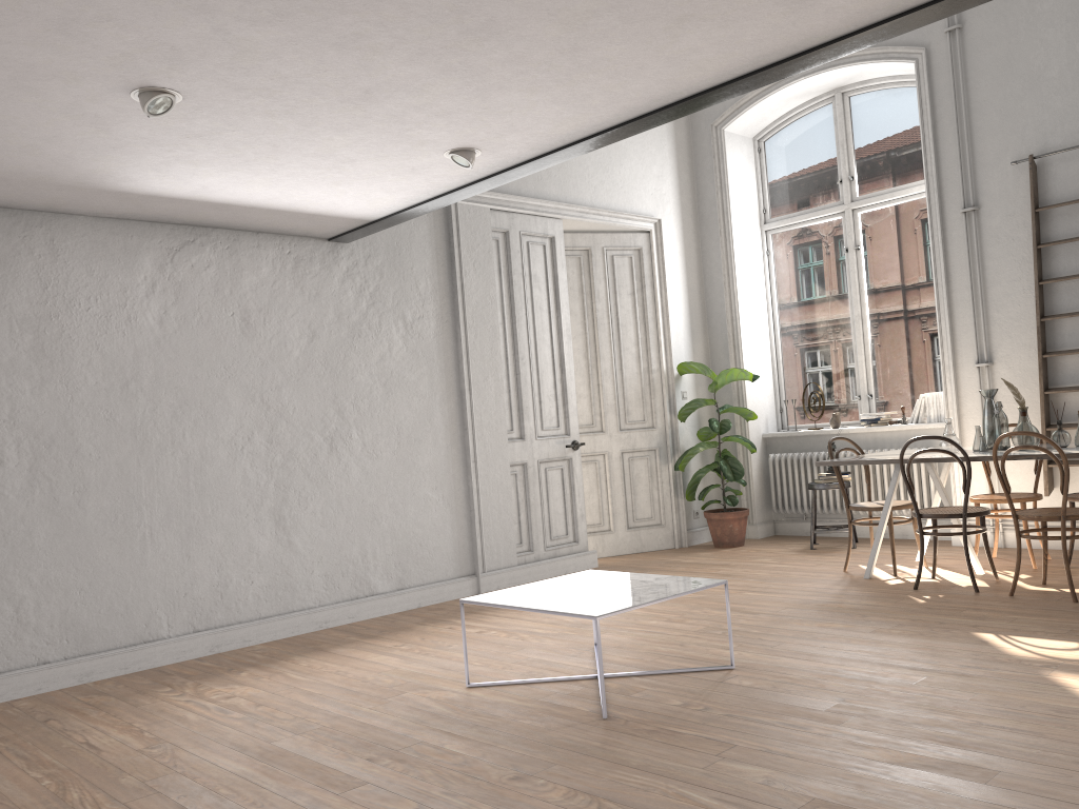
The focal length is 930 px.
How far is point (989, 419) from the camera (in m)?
5.920
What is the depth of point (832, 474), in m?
7.625
